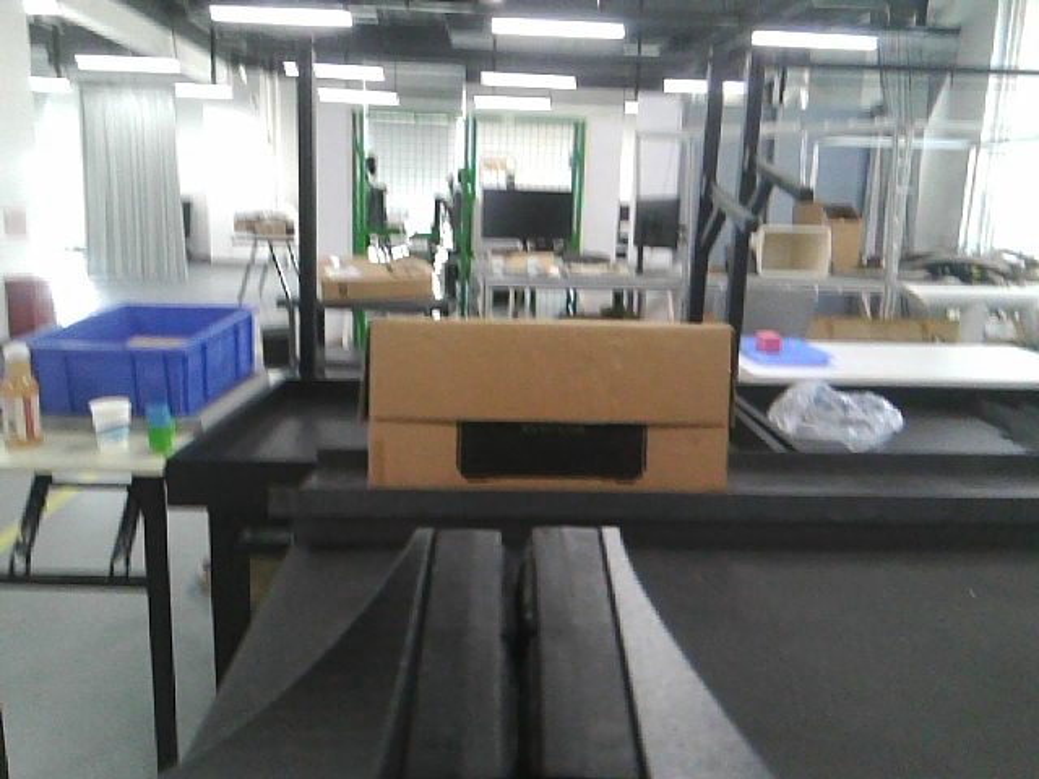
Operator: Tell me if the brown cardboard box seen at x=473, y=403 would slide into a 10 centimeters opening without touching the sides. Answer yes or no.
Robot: No
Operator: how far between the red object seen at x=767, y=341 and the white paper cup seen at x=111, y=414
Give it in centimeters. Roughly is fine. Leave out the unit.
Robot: 174
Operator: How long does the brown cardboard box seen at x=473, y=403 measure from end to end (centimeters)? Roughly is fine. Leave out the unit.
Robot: 45
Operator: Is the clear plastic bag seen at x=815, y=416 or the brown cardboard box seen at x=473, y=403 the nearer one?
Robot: brown cardboard box
